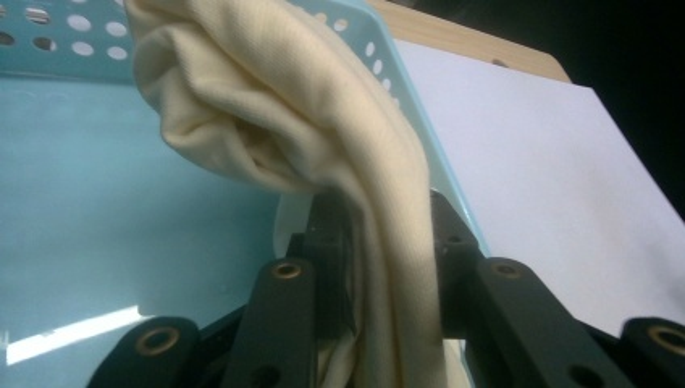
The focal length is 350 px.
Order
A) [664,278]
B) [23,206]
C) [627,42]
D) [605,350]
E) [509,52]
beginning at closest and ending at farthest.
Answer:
[605,350], [23,206], [664,278], [509,52], [627,42]

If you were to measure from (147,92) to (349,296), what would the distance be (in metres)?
0.076

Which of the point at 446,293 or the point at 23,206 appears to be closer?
the point at 446,293

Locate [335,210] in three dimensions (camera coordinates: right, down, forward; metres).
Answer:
(-0.002, 0.004, 0.088)

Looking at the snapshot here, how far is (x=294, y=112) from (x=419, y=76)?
0.324 m

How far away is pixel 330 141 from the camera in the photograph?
8.6 cm

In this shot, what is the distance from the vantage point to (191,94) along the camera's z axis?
0.087 metres

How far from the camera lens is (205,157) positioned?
96mm

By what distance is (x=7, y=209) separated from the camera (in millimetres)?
152

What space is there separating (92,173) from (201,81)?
13.1cm

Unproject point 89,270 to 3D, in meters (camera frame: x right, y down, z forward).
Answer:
(-0.115, 0.035, 0.157)

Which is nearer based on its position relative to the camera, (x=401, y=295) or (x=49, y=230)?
(x=401, y=295)

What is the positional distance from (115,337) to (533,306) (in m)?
0.166

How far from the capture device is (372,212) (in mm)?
83

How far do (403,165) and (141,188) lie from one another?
0.157 m

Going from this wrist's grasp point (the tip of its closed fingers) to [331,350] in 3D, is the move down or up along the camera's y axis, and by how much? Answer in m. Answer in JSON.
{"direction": "down", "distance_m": 0.031}

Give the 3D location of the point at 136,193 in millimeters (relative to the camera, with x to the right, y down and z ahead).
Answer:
(-107, 0, 181)

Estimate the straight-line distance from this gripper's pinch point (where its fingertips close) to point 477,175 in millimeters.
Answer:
266

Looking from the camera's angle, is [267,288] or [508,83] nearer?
[267,288]

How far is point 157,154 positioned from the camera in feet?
0.642

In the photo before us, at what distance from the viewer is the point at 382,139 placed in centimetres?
8.2

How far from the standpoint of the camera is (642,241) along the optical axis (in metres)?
0.470

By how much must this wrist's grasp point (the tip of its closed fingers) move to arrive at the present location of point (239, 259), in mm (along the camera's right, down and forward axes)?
(-66, 28, 79)

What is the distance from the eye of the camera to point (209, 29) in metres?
0.081

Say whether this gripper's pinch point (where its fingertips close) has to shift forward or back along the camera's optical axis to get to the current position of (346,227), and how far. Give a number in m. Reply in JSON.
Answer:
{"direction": "back", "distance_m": 0.029}

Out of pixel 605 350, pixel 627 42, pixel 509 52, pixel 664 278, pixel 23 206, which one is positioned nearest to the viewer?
pixel 605 350

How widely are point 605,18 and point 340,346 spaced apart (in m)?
1.489
